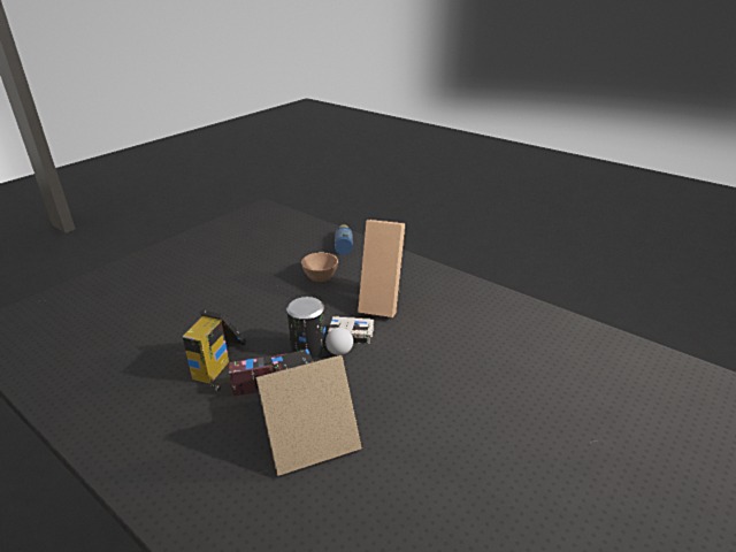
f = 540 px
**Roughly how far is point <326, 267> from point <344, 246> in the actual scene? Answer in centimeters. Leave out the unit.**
9.6

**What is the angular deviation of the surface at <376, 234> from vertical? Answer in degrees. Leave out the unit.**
23

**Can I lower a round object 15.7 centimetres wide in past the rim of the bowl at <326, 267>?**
No

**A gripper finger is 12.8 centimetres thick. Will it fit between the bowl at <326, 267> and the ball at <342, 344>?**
Yes

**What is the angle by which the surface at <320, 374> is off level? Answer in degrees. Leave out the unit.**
58

